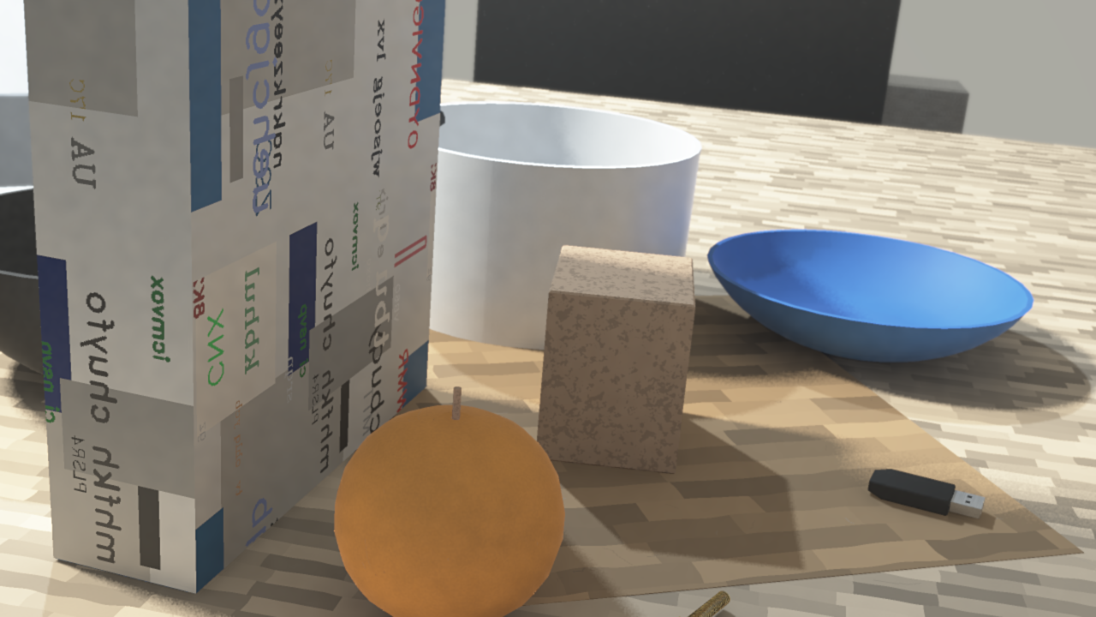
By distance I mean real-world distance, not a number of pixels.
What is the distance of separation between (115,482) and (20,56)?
1625 mm

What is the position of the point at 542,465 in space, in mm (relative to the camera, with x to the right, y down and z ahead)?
(-2, 48, 396)

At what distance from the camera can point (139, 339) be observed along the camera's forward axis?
0.39 metres

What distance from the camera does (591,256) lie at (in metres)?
0.55

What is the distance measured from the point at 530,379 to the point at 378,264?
4.94 inches

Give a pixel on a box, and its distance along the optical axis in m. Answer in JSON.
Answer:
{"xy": [616, 358], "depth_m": 0.510}

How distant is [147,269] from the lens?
38.2 cm

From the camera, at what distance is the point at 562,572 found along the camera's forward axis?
17.51 inches

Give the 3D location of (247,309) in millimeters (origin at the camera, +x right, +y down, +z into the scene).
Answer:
(-97, 0, 414)

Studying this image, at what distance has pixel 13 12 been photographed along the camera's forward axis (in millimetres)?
1828

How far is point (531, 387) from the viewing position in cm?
60.0

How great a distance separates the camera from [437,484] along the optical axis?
0.38 m

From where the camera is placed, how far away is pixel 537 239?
0.63 meters

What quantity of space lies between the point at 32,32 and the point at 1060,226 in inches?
32.45

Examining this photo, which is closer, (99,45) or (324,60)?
(99,45)

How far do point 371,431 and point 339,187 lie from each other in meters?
0.12

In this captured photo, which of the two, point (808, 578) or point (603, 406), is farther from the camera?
point (603, 406)
